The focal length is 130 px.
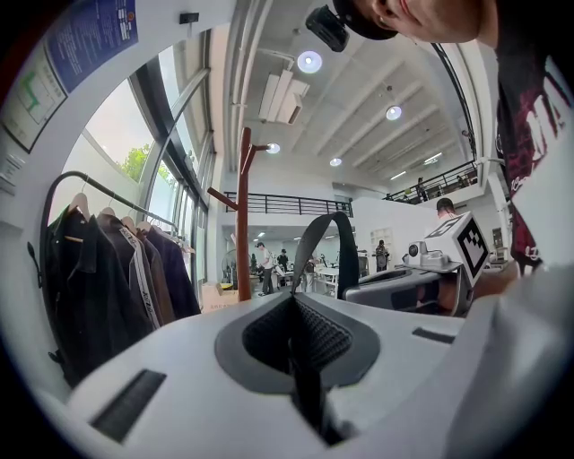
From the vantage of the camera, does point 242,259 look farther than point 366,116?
No

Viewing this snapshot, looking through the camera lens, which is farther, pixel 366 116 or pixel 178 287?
pixel 366 116

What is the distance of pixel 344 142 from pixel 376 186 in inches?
132.64

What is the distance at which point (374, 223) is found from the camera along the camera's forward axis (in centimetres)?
532.3

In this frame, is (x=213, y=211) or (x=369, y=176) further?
(x=369, y=176)

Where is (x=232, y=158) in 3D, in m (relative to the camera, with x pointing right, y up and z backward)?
(-2.065, 2.562, -4.441)

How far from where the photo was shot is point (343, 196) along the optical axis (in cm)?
647.8

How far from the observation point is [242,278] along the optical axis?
32.0 centimetres

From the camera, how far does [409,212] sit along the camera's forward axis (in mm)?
4097

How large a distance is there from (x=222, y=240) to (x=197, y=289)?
2.059 meters

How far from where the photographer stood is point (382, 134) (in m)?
4.187

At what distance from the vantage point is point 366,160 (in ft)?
18.647

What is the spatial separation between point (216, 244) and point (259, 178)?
10.123ft

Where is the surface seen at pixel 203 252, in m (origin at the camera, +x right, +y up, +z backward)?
(-2.197, -0.628, -3.100)

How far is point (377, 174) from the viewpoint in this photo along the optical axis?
21.976 ft

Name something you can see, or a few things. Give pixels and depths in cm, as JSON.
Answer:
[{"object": "black strap", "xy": [334, 240], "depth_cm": 627.9}, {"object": "rack pole", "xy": [243, 215], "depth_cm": 34.9}]

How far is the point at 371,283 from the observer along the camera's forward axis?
0.124m

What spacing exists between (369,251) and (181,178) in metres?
6.501
